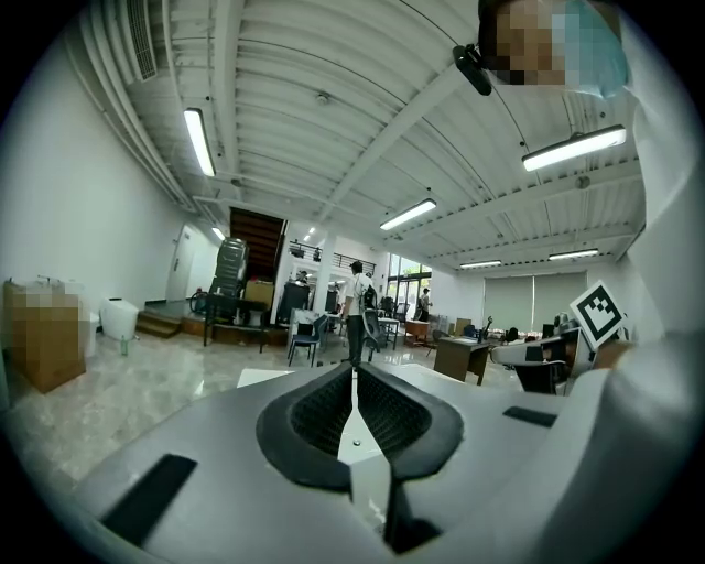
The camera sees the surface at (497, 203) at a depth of 1.85 m.
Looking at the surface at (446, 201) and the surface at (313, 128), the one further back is the surface at (446, 201).
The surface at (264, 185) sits 2.55 m from the camera.
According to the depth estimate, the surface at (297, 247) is 4.76 m from the camera.
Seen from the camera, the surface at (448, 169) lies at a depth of 1.66 m.
